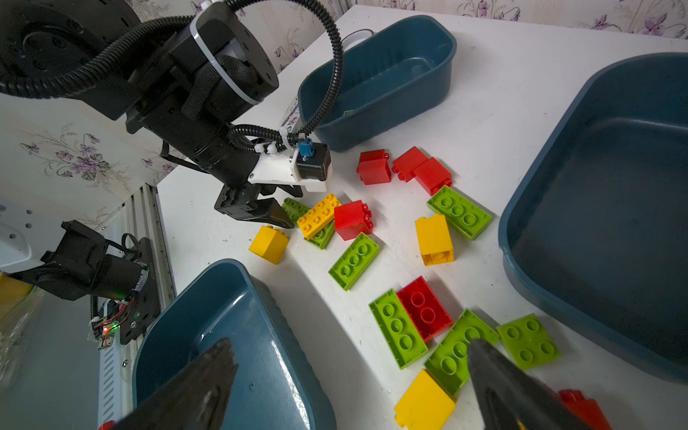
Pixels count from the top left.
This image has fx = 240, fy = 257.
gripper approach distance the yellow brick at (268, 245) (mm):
217
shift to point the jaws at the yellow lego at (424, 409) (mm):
right by 60 / down by 125
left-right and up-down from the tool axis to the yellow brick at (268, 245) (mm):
left by 106 / down by 100
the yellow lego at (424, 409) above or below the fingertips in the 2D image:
below
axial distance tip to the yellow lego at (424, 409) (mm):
41
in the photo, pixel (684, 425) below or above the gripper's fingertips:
below
